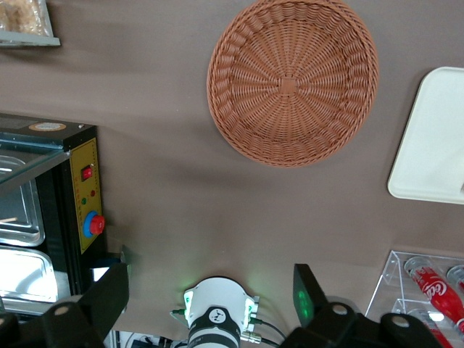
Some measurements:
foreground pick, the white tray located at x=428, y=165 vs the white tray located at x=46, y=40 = The white tray located at x=46, y=40.
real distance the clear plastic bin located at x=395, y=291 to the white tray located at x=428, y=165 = 34cm.
